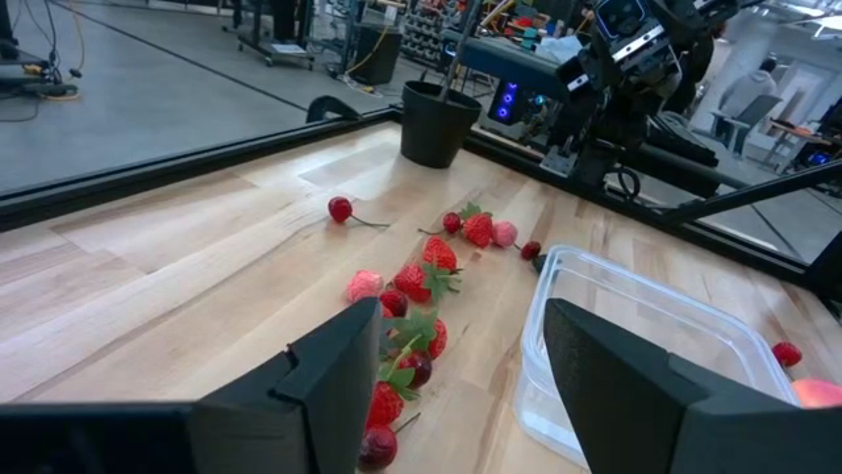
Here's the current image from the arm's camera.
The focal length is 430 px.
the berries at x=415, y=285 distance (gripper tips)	21.5 cm.
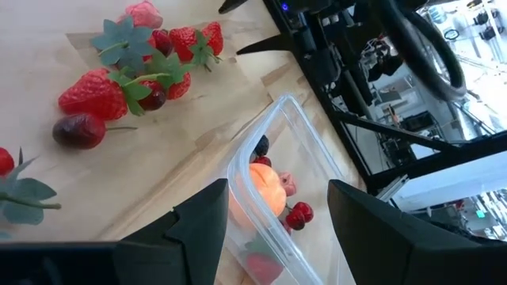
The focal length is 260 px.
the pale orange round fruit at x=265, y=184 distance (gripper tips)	10.6 cm.
